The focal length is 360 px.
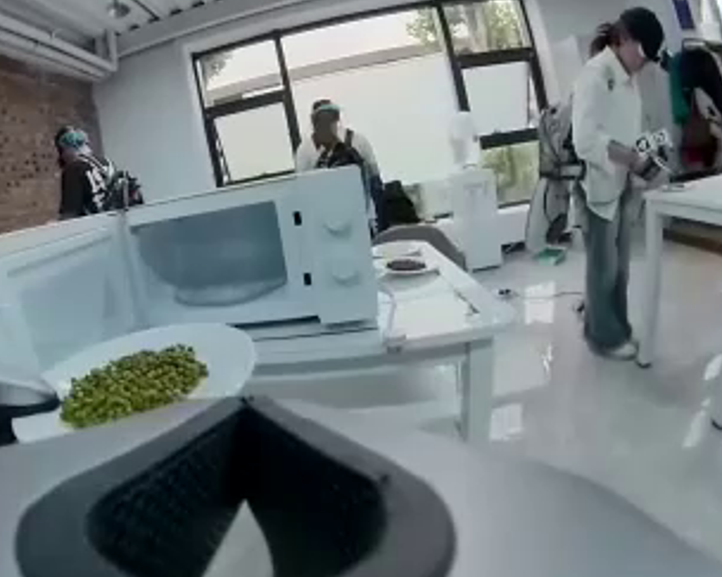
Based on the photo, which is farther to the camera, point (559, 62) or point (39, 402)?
point (559, 62)

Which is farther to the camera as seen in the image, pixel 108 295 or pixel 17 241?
pixel 108 295

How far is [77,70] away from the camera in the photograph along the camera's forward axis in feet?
6.944

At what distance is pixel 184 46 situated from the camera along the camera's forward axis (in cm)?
257.9

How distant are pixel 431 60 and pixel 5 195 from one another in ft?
12.533

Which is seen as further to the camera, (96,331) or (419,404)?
(419,404)

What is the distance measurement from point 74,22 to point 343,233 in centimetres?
340.5

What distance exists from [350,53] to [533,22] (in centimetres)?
187.6

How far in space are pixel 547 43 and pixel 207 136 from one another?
3.440m

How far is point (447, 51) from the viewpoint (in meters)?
3.081

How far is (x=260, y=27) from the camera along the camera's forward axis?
2.713 meters

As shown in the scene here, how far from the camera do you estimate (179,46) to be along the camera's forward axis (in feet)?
8.455

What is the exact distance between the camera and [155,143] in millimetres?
2840

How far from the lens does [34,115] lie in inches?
71.53

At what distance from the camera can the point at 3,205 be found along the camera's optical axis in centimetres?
160.5

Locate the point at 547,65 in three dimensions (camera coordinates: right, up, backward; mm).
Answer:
(1932, 2017, -3092)

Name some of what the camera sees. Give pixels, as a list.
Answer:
- plate (226,354)

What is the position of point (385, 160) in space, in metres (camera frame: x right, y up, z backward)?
(0.273, 1.199, -3.358)
